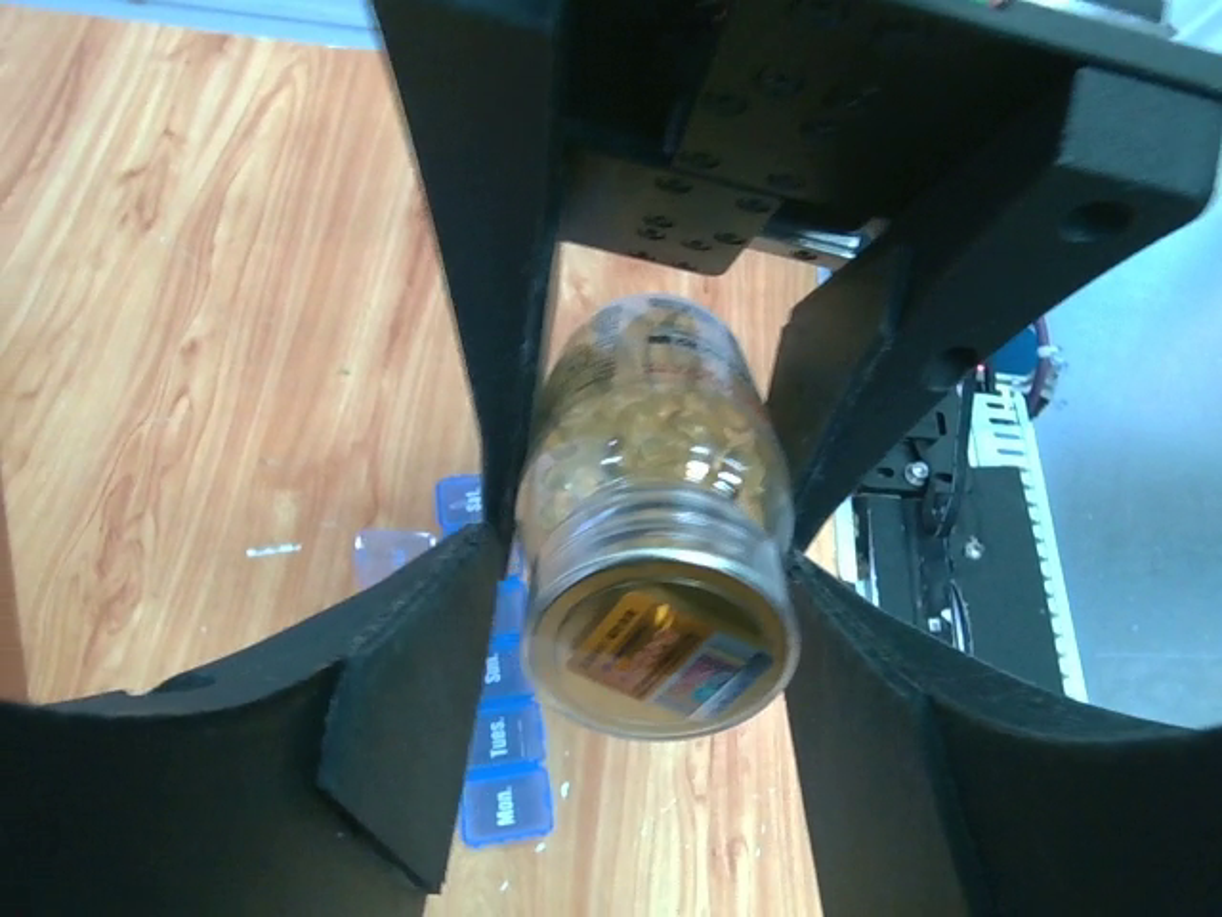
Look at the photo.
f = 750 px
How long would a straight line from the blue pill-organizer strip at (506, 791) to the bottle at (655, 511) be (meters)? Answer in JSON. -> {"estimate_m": 0.258}
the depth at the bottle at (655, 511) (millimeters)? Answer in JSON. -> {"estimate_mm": 105}
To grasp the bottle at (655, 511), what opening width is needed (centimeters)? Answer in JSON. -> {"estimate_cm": 4.6}
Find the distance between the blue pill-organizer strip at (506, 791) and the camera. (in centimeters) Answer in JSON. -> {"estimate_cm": 31.9}
